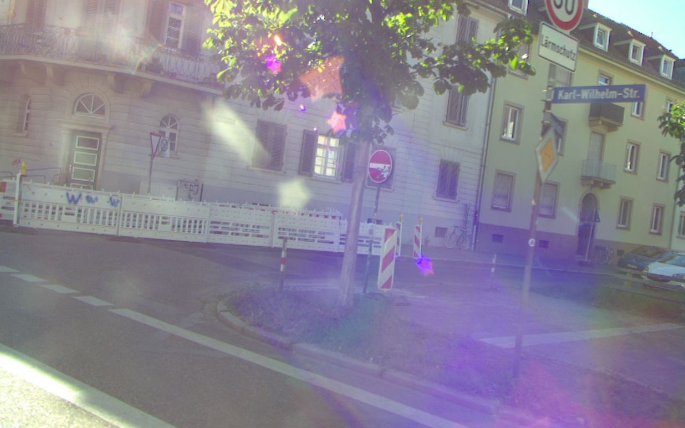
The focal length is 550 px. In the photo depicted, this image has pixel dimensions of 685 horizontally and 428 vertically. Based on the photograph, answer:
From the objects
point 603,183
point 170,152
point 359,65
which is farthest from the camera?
point 603,183

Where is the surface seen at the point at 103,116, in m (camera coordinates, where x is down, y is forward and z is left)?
(-3.56, 20.78, 8.97)

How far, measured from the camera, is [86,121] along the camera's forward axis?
59.3 feet

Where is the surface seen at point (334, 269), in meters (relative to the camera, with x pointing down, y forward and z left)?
(1.28, 13.23, 0.18)

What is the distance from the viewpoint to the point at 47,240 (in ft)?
38.0

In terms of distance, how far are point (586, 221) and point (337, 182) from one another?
17.4 m

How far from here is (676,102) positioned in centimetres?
915

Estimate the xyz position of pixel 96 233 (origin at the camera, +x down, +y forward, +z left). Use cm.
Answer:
(43, 1303, 579)

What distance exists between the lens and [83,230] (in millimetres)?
12949

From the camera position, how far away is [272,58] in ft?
19.3

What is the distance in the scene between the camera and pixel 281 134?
806 inches

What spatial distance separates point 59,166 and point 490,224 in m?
18.8

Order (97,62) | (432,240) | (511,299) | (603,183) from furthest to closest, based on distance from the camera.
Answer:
(603,183) → (432,240) → (97,62) → (511,299)

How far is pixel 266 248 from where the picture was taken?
15333mm

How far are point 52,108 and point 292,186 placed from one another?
8.39 meters

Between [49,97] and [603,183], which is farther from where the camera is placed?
[603,183]

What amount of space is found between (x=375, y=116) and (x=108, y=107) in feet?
47.2

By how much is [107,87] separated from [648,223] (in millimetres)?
31248

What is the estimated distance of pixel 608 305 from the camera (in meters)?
11.7

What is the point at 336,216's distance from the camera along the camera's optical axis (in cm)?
1888

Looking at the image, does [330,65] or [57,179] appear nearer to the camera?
[330,65]

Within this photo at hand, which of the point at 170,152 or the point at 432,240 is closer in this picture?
the point at 170,152

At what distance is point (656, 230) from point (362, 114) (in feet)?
112
